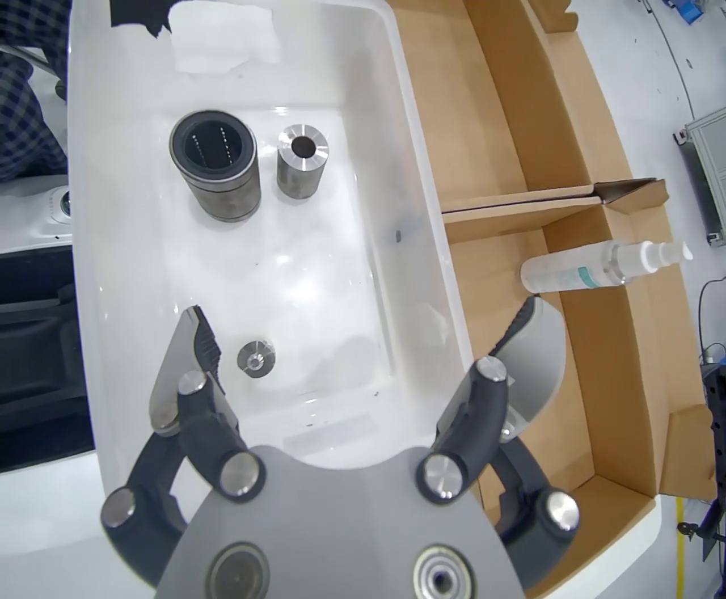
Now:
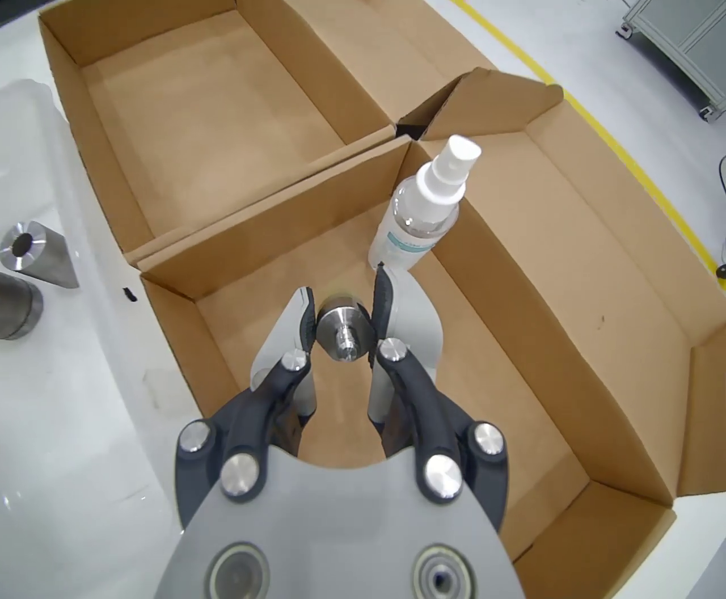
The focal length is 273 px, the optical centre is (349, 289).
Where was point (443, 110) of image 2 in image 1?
[632, 194]
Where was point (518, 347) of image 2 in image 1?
[591, 372]
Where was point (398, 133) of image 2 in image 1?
[593, 193]
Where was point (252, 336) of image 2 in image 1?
hidden
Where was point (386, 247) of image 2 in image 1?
[565, 274]
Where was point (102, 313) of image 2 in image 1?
[448, 256]
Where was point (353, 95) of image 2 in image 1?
[564, 144]
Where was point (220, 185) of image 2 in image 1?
[429, 161]
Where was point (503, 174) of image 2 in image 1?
hidden
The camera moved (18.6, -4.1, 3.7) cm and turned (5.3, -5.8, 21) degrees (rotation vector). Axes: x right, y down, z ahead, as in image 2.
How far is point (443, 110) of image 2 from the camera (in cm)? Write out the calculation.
In image 1: (632, 194)
Lens distortion: too large to triangulate
Depth: about 19.2 cm
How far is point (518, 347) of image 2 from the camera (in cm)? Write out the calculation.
In image 1: (591, 372)
Lens distortion: too large to triangulate
Depth: about 21.8 cm
